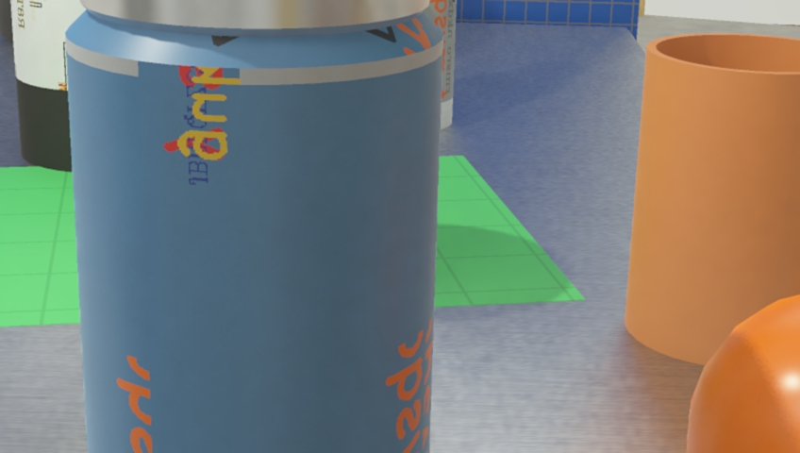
Checking: how far is the mug seen at (714, 189) from my camera right now? [millimetres] About 441 millimetres
Camera distance of point (779, 302)? [millimetres] About 328 millimetres
Is point (164, 423) more than 570 millimetres from where the picture was taken? Return a boolean. False
please estimate depth for point (647, 70)
[millimetres] About 459 millimetres
How far from the camera would you say point (792, 168) is? [millimetres] About 435 millimetres
Point (571, 349) closer than point (386, 108)? Return a boolean. False
Camera distance of point (5, 2)? [millimetres] About 949 millimetres
Give the 3D distance separating the mug seen at (714, 189) and point (386, 108). [millimetres] About 196 millimetres
